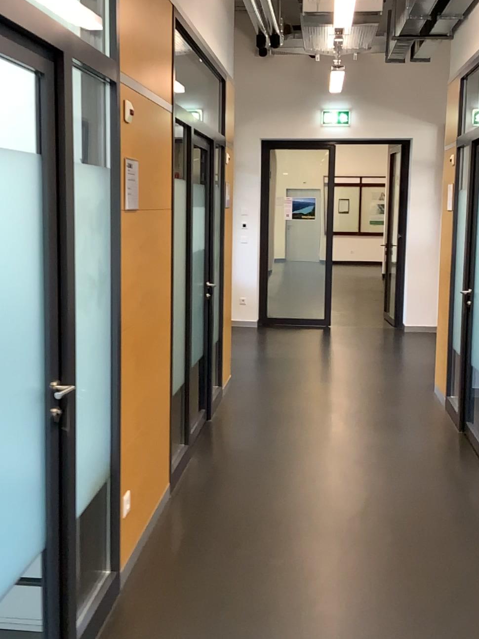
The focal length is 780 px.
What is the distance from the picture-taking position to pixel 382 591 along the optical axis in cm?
329

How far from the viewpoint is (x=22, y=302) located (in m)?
2.32

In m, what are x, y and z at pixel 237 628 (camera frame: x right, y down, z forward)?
(-0.01, 1.15, 3.00)

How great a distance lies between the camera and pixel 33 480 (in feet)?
8.04

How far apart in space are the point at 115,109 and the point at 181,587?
1.96m

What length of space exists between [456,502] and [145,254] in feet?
7.03

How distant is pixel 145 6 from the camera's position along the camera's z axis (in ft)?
11.5

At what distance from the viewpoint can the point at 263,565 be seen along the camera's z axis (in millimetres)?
3520

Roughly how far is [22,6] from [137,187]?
158 cm

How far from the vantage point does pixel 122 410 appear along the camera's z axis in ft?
11.6

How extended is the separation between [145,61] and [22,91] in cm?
57

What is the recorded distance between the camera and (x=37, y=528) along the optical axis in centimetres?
251

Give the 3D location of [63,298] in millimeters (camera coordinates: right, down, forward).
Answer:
(-583, -69, 2605)

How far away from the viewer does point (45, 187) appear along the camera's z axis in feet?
7.89

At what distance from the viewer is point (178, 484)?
447 cm

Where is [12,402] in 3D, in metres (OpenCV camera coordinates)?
(-0.65, 0.23, 2.24)
